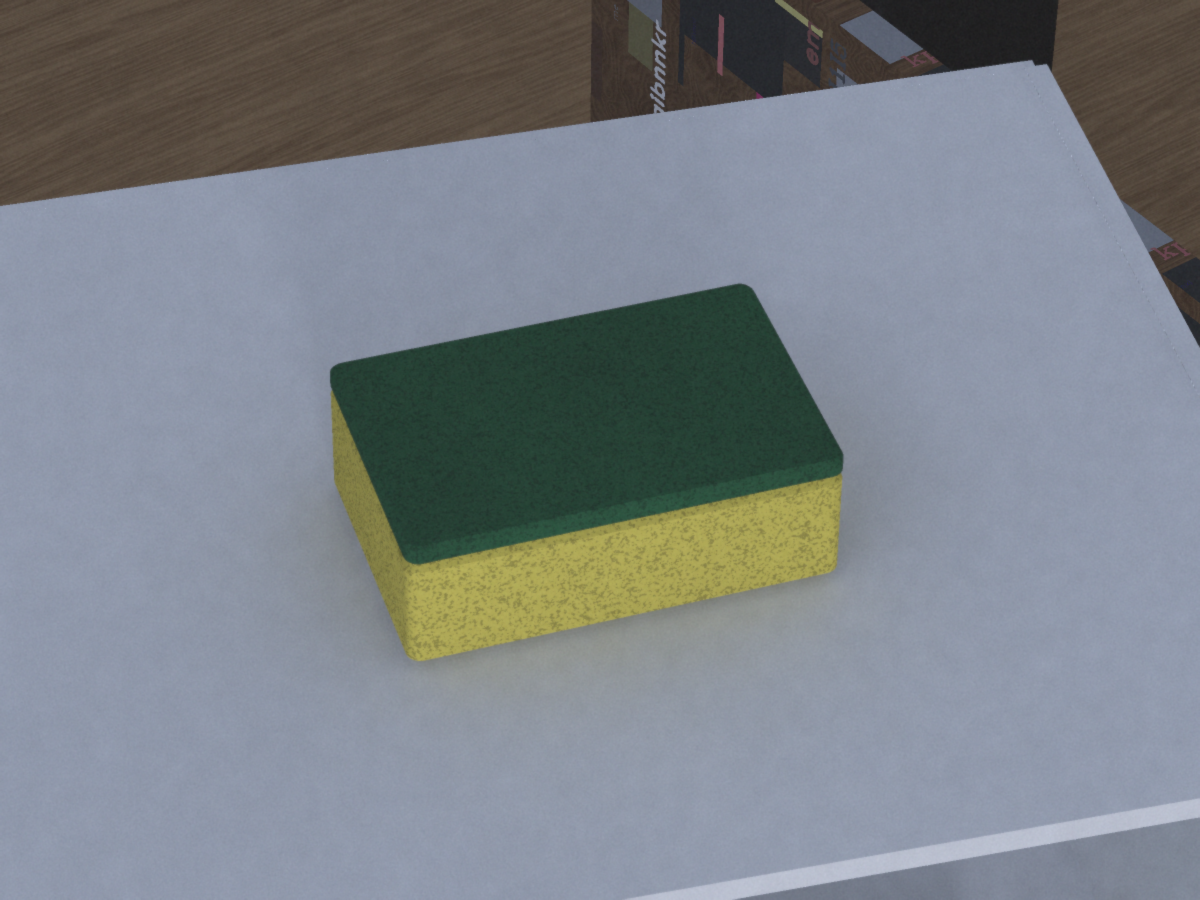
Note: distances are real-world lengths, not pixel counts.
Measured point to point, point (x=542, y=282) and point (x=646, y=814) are 20.2 cm apart.
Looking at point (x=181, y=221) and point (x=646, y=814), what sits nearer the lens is point (x=646, y=814).
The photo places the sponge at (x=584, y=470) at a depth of 108.6 cm.
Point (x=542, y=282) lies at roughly 120.4 cm from the camera.
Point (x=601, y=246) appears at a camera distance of 121.6 cm.
